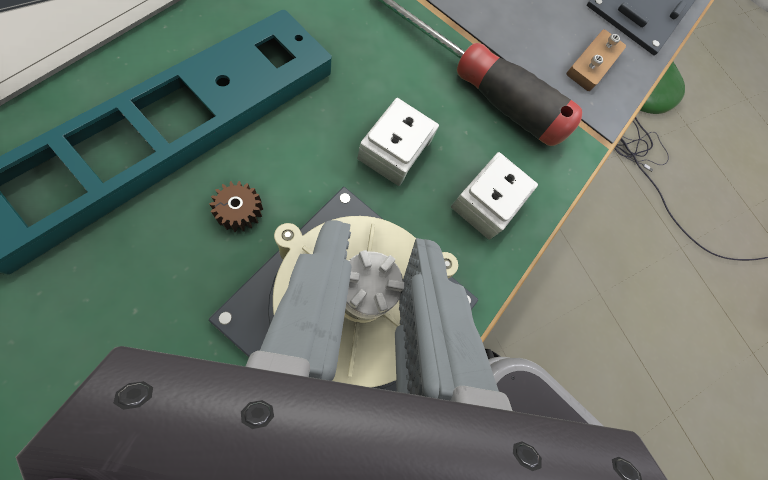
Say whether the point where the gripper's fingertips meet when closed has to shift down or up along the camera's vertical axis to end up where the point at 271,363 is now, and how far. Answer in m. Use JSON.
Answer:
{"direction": "down", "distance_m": 0.017}

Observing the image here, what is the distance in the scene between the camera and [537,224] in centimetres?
27.3

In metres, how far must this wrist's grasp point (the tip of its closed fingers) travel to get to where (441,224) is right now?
0.117

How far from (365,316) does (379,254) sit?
0.026m

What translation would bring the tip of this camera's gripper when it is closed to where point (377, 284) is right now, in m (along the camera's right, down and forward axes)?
(0.001, 0.010, -0.003)

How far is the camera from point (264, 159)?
0.253 meters

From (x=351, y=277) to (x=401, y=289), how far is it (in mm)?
20

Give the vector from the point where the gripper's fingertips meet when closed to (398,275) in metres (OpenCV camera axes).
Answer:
(0.009, 0.006, 0.000)

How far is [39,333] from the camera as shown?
0.657 feet

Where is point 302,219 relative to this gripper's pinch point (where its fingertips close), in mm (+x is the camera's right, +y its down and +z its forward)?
(-50, -22, 91)

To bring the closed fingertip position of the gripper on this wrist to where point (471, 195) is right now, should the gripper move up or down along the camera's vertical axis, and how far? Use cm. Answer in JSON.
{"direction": "up", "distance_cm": 3.8}

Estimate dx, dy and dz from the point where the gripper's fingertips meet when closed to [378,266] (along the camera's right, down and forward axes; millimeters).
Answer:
(1, 3, 0)

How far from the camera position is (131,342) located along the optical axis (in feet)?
0.677

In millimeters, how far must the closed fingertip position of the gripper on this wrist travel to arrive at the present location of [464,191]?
117

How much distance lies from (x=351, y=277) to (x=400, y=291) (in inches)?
0.82

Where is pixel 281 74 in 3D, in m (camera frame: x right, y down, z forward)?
(-0.070, -0.113, 0.257)

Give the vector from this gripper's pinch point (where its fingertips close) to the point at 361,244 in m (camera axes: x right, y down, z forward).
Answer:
(-0.008, -0.006, 0.038)

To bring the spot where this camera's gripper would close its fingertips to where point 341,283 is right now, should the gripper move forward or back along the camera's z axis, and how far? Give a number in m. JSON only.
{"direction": "back", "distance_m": 0.044}

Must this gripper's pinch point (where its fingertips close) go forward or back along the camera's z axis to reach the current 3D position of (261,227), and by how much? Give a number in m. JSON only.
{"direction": "forward", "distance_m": 0.085}

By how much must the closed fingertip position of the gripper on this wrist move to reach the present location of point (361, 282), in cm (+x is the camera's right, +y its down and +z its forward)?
(-0.6, 0.9, -0.3)
